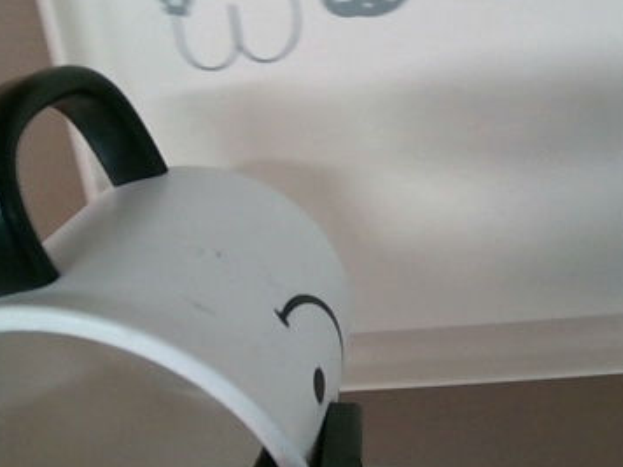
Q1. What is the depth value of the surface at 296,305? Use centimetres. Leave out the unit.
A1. 15

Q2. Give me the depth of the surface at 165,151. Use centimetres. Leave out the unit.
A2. 24

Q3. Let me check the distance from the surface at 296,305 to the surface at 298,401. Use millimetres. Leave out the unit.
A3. 25

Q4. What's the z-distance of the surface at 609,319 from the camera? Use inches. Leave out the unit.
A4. 10

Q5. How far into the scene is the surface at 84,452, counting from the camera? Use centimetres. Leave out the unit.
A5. 19

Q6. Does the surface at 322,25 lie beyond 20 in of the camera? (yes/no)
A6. No

